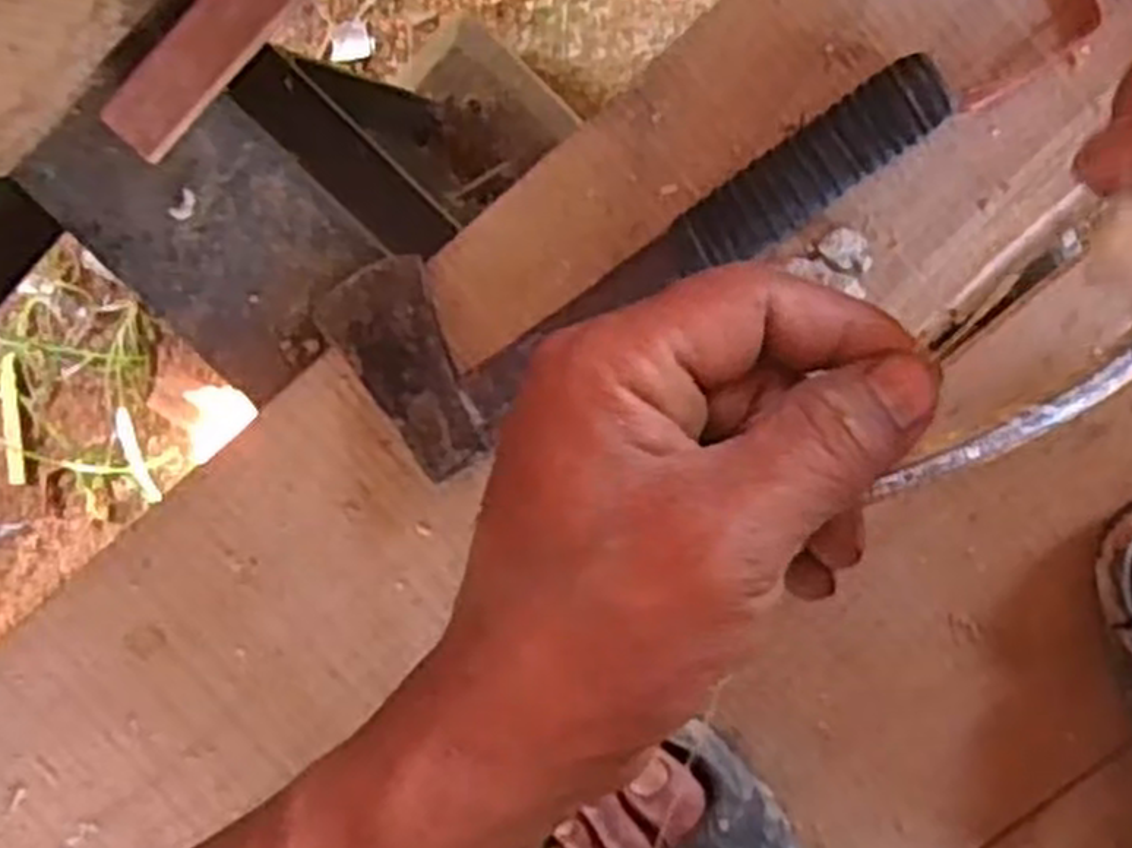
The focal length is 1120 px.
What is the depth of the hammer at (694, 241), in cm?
49.1
